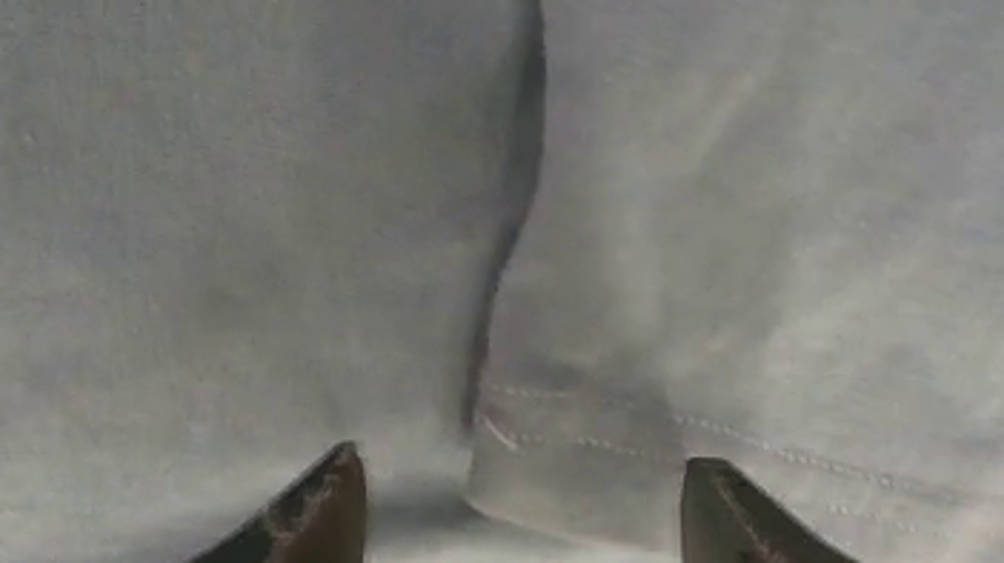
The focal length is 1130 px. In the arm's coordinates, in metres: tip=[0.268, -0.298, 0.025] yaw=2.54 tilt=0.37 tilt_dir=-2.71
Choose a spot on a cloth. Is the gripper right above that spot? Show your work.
Cloth: at (891, 78)
Going straight down, the gripper lands at: (515, 432)
Offset right in the picture ≈ 0.047 m
Offset up in the picture ≈ 0.049 m
Picture right, in the arm's axes = (cos(yaw), sin(yaw)) = (cos(2.54), sin(2.54)) = (-0.824, 0.566)
Picture up, in the arm's axes = (-sin(yaw), cos(yaw)) = (-0.566, -0.824)
Move = offset right × picture right + offset up × picture up = 0.047 × (-0.824, 0.566) + 0.049 × (-0.566, -0.824) = (-0.066, -0.014) m
Target = tip + move = (0.268, -0.298) + (-0.066, -0.014) = (0.202, -0.312) m
Distance to move = √((-0.066)² + (-0.014)²) = 0.067 m
Lined up (within 0.02 m)? 0.067 ≥ 0.02, so no
